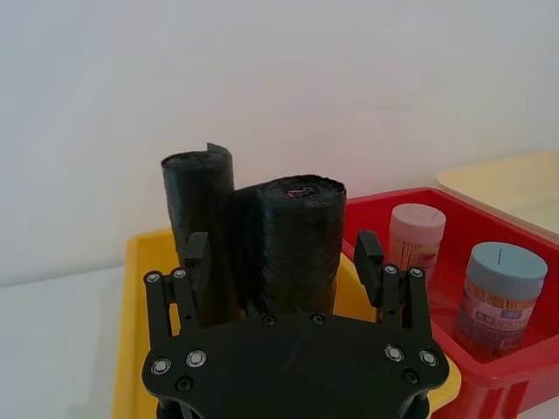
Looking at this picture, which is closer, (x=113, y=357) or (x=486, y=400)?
(x=486, y=400)

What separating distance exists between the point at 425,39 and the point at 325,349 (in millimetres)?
442

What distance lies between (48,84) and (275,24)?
228 millimetres

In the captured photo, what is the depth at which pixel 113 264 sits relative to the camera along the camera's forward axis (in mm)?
399

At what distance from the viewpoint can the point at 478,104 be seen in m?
0.498

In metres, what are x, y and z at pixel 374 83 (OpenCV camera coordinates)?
(0.116, -0.150, 0.425)

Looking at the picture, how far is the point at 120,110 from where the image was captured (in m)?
0.343

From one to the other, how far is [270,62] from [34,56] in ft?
0.724

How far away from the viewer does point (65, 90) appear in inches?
12.63

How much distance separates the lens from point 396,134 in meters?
0.464

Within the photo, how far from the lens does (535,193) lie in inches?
20.93

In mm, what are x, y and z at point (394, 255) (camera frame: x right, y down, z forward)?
(107, 48, 325)

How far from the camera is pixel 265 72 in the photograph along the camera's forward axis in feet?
1.231

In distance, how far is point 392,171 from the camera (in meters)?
0.482

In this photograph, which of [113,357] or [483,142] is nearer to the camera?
[113,357]

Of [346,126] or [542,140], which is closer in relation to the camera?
[346,126]

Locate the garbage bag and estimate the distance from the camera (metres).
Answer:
(298, 236), 0.166 metres
